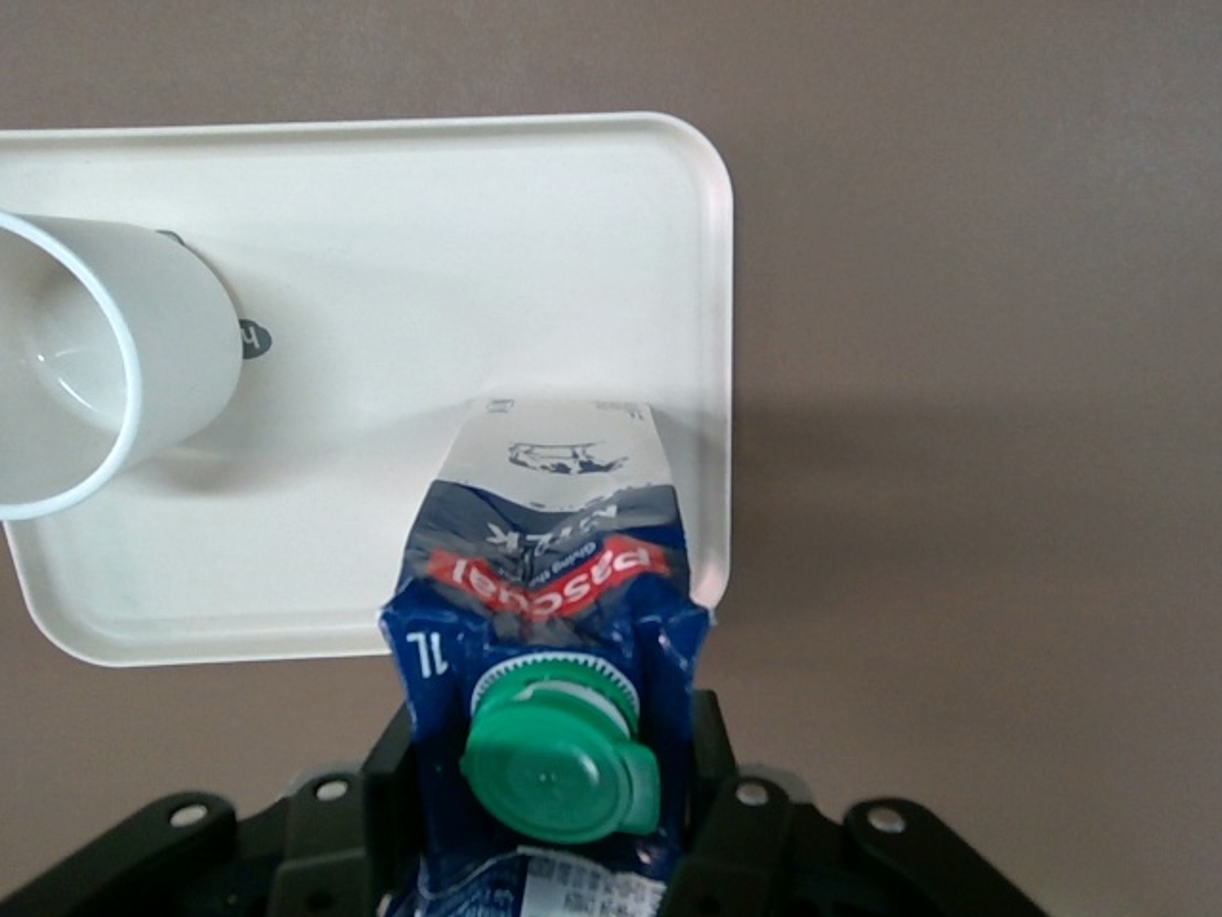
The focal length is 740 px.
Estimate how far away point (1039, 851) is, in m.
0.40
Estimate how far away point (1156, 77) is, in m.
0.29
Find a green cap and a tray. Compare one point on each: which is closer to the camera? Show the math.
Green cap: at (554, 763), depth ≈ 12.6 cm
Tray: at (417, 268), depth ≈ 29.8 cm
Compare the depths: 12.6 < 29.8
Closer to the camera: green cap
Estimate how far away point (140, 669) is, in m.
0.34
